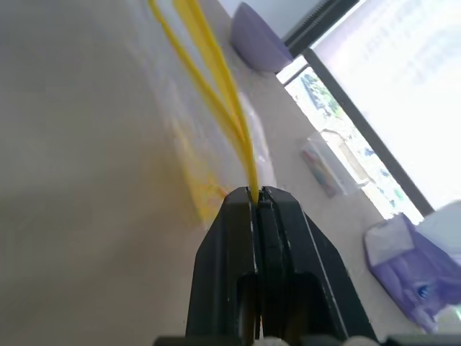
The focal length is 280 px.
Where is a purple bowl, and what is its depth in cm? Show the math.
Pixel: (256, 43)
Opposite edges: (234, 17), (279, 70)
Span in pixels = √((279 − 234)² + (70 − 17)²) = 70 px
Real span ≈ 11.7 cm
Depth = focal length × real span / span in pixels = 280 × 11.7 / 70 = 46.8 cm
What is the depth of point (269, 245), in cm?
6.6
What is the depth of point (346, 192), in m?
0.395
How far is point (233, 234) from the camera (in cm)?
6.7
